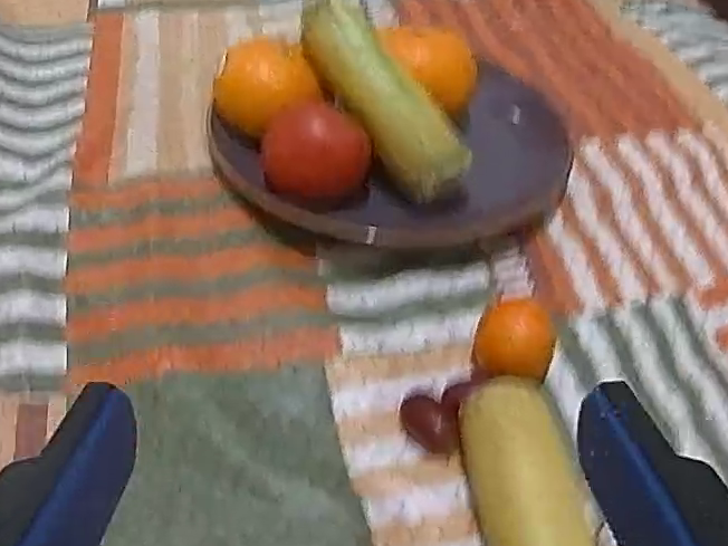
Prompt: Someone ordered these by distance from the lens, farthest first: the yellow corn cob seen at (542, 542), then the red tomato seen at (315, 151). Is that wrong or correct?
Options: wrong | correct
Response: wrong

Prompt: To pass between the yellow corn cob seen at (542, 542) and the red tomato seen at (315, 151) without going around either, which side of the red tomato seen at (315, 151) should the fingers skim past, left or right?
Options: left | right
Response: right

Prompt: Suppose you list the objects from nearest to farthest relative to the camera. Is the yellow corn cob seen at (542, 542) listed later than the green corn cob seen at (384, 112)?
Options: yes | no
Response: no

Prompt: If a crop mistakenly cut the yellow corn cob seen at (542, 542) out of the photo, which half was removed, left or right?
Options: right | left
Response: right

